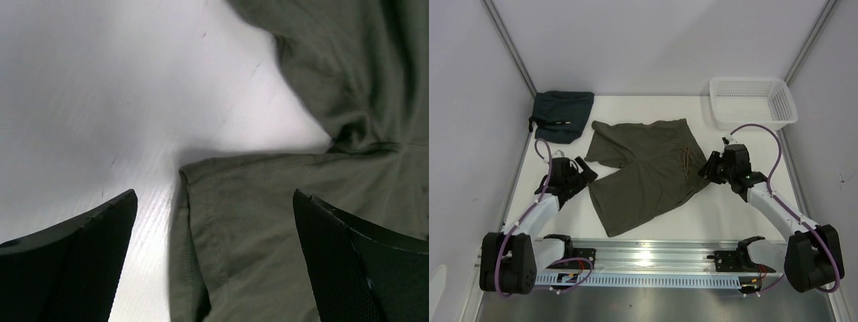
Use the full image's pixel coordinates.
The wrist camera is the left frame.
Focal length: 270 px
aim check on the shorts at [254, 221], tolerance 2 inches No
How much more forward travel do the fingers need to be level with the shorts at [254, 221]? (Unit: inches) Around 0.7 inches forward.
